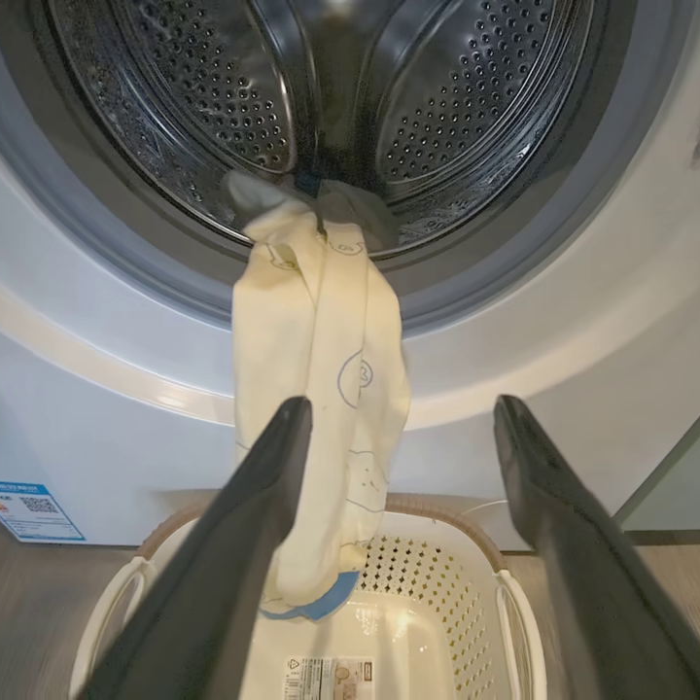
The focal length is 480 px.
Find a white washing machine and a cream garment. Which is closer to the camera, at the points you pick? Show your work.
White washing machine: pixel (624, 157), depth ~ 24.0 cm
Cream garment: pixel (317, 319), depth ~ 28.8 cm
Depths: 24.0 < 28.8
Closer: white washing machine
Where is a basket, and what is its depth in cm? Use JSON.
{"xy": [430, 633], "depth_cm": 47.2}
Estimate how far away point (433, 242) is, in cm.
33.5
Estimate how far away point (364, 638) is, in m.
0.461
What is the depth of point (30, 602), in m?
0.461
